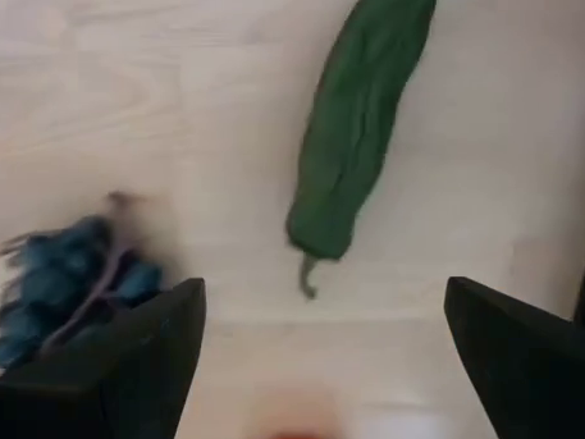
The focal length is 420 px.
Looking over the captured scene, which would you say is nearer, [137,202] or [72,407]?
[72,407]

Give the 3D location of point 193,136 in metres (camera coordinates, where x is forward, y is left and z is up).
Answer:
(0.190, 0.045, 0.038)

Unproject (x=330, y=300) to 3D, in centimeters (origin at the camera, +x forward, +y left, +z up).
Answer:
(22.0, -2.0, -4.3)

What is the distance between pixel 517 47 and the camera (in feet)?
0.568

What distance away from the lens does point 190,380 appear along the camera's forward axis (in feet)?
0.306

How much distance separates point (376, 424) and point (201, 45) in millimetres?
232

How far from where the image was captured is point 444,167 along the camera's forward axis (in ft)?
0.631

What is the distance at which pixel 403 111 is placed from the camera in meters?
0.184

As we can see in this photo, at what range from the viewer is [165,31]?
0.571 ft

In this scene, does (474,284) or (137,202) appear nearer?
(474,284)

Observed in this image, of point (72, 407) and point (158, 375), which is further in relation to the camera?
point (158, 375)

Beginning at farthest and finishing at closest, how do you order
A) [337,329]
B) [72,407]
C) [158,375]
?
[337,329] → [158,375] → [72,407]

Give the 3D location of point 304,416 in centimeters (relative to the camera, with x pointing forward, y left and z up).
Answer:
(25.1, -0.7, -12.1)

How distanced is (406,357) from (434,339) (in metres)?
0.019

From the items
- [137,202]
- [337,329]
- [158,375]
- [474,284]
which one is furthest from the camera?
[337,329]

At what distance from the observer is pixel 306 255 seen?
211 millimetres

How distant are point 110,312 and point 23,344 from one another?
4.3 cm

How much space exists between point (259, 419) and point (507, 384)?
0.204 meters

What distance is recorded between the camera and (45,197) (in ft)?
0.663

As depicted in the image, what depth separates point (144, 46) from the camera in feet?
0.578

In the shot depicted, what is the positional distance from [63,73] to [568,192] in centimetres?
23.8

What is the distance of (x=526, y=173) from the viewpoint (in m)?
0.192

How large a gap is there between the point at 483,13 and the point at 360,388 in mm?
201
